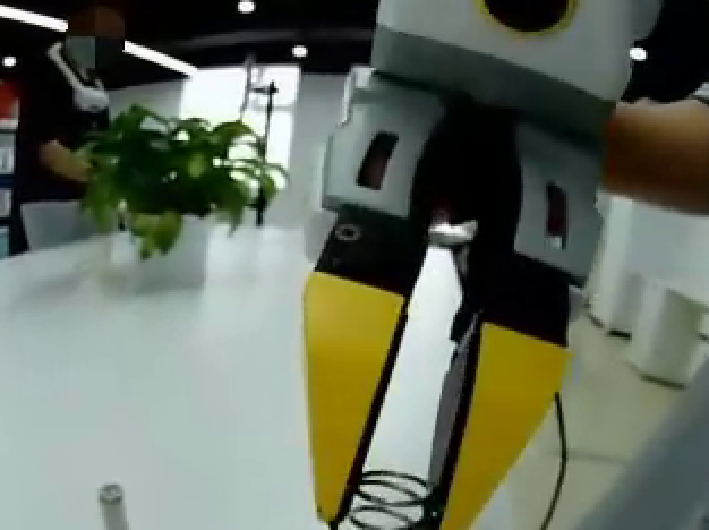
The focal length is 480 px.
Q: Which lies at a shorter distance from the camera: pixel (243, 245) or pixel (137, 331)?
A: Pixel (137, 331).
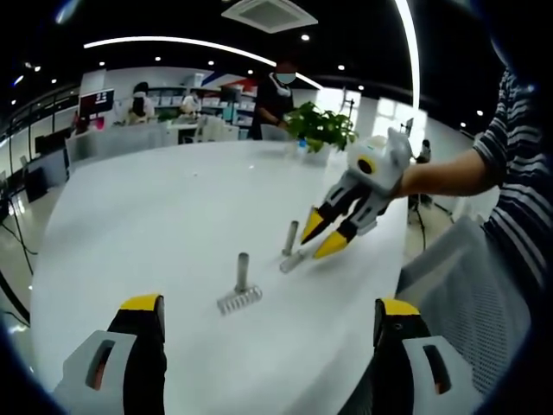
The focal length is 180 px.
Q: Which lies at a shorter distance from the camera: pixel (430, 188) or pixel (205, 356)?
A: Pixel (205, 356).
